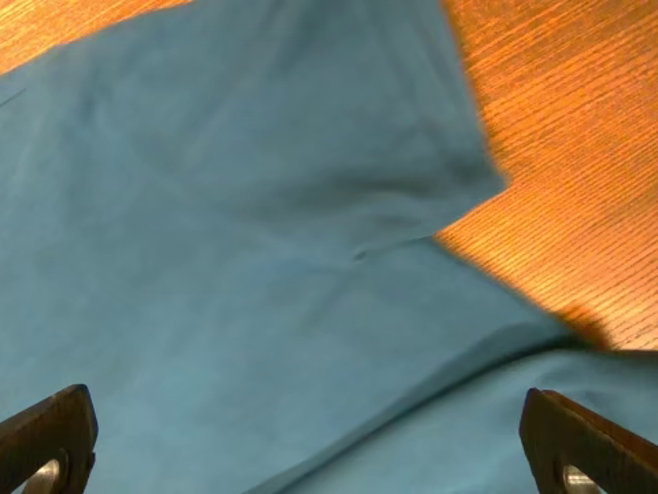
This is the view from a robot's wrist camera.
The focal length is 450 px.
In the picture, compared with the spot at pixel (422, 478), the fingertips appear higher.
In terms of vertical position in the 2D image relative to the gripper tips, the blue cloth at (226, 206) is further up.
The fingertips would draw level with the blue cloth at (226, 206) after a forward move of 162 mm.
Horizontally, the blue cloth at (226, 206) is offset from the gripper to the left.
